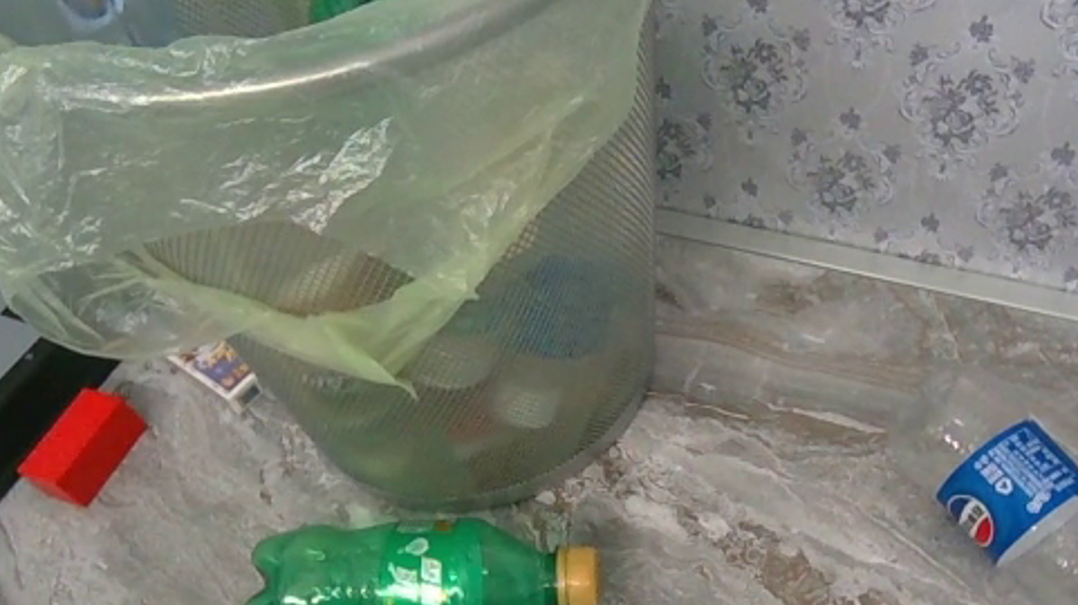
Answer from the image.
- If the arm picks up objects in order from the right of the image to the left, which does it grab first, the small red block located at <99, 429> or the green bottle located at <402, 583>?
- the green bottle
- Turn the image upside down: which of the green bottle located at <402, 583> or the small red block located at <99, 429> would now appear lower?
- the small red block
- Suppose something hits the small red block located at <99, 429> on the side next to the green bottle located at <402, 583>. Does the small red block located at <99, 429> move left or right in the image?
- left
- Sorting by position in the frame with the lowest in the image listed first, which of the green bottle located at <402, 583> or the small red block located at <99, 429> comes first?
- the green bottle
